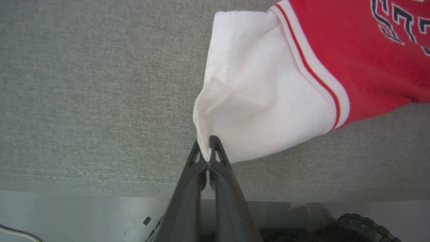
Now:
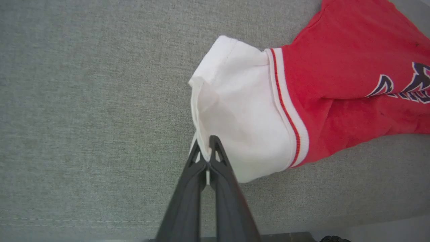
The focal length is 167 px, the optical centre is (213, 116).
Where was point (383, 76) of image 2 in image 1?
out of view
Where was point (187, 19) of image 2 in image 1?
out of view
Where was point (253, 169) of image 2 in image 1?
[299, 129]
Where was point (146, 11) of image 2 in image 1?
out of view
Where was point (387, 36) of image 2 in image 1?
out of view
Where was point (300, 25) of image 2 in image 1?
out of view
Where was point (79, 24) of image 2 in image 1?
out of view
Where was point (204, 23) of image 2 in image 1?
out of view
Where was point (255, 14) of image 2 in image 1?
out of view
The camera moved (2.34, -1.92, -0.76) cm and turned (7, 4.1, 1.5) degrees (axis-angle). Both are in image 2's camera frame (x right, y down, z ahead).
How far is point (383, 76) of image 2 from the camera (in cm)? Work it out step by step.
In image 1: out of view, so can't triangulate
Depth by eye ≈ 16.5 cm
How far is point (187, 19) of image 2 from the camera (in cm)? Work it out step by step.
In image 1: out of view, so can't triangulate
Depth by eye ≈ 15.3 cm
